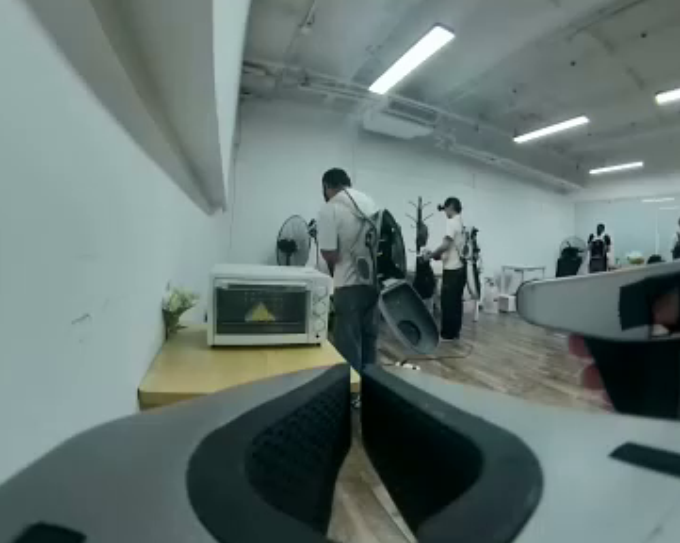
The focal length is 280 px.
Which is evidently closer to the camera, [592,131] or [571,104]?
[571,104]

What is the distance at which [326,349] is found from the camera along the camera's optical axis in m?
1.041

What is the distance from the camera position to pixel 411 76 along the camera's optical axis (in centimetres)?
319.3

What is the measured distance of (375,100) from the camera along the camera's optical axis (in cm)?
345.7

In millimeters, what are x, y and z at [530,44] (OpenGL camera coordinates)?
(2220, 2562, -2266)

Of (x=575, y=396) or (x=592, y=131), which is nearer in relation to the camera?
(x=575, y=396)

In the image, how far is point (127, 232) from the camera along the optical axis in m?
0.557

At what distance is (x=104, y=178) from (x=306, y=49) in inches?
124.08

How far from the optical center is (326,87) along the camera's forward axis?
3.163 m

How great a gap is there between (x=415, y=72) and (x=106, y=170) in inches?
153.08

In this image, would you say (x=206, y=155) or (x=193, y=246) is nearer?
(x=206, y=155)

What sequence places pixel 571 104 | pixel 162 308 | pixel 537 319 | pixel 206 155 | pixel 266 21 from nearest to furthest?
pixel 537 319 < pixel 162 308 < pixel 206 155 < pixel 266 21 < pixel 571 104

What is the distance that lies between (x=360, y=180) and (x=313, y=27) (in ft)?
7.364

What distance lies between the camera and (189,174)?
1289mm

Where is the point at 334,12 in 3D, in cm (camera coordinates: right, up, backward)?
(-7.1, 239.1, -200.1)

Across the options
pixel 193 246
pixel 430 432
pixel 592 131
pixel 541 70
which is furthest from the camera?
pixel 592 131

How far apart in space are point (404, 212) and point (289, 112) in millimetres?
2338

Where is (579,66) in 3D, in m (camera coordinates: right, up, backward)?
(3.195, 2.603, -2.462)

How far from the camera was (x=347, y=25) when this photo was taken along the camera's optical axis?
2.174m

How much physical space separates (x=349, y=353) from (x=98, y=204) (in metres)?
1.669

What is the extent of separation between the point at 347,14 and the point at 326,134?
1925 mm

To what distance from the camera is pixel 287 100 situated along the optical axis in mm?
3643

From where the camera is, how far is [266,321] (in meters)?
1.018
